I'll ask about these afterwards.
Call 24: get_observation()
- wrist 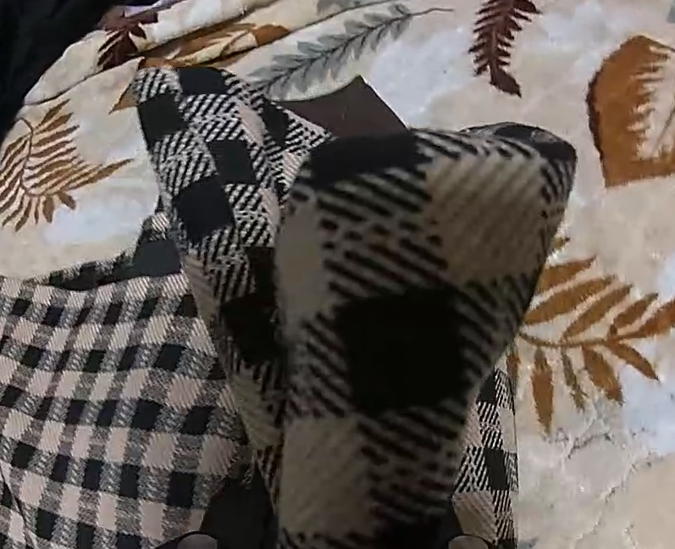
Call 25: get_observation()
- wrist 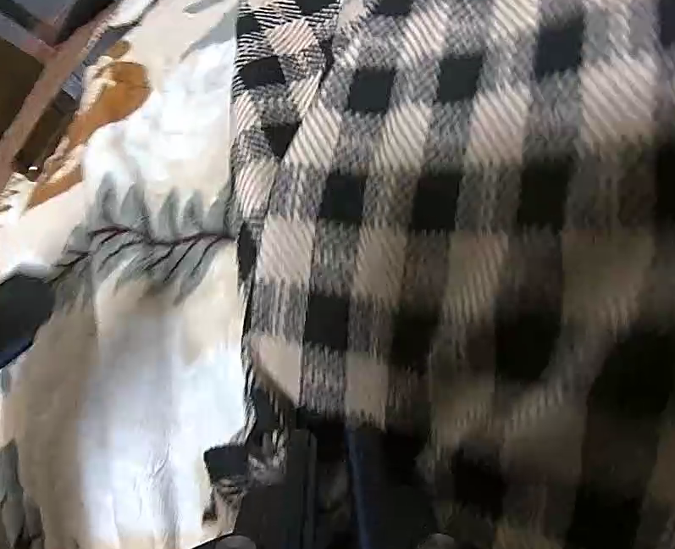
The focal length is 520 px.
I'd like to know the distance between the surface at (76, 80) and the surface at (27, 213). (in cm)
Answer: About 14.9 centimeters.
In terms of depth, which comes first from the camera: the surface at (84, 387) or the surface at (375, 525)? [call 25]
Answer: The surface at (375, 525).
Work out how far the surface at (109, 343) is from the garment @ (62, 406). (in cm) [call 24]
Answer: About 4.1 centimeters.
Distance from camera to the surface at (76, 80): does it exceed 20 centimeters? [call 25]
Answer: Yes.
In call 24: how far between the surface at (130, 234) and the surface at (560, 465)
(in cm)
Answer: About 29.0 centimeters.
